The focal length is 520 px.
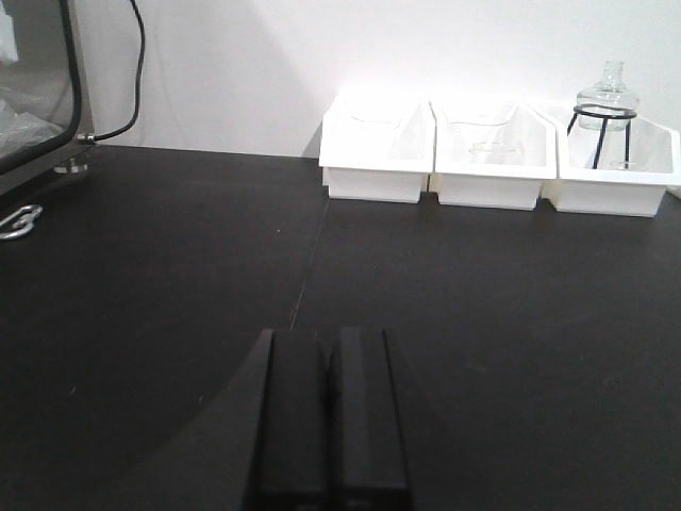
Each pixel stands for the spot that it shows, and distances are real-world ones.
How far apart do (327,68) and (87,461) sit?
2.338ft

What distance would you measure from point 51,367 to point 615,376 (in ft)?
1.397

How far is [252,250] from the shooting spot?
588 mm

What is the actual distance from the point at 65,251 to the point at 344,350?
55.1cm

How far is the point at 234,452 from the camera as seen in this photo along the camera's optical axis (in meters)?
0.074

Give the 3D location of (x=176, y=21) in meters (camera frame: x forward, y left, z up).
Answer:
(0.875, 0.247, 0.350)

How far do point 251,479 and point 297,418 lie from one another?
19 millimetres

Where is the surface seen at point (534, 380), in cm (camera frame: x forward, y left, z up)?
(39.7, -15.6, -11.0)

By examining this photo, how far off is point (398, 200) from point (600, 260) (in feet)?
0.873

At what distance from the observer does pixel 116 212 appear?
68.4 centimetres

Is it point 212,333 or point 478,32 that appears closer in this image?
point 212,333

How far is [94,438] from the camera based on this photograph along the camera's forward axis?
1.106 ft

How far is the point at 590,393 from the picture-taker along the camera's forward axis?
0.386 meters

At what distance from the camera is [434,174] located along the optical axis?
748 millimetres

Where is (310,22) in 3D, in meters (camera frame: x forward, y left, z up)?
(0.855, 0.026, 0.341)

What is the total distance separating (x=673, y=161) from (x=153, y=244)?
0.664 metres

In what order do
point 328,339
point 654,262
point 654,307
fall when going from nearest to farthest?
1. point 328,339
2. point 654,307
3. point 654,262

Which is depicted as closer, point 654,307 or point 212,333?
point 212,333

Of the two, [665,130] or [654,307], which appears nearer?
[654,307]

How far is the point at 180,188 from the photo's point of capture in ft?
2.525

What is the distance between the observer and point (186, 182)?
796 mm

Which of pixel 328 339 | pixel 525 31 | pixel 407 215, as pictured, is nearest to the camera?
pixel 328 339

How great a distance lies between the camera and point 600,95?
711mm
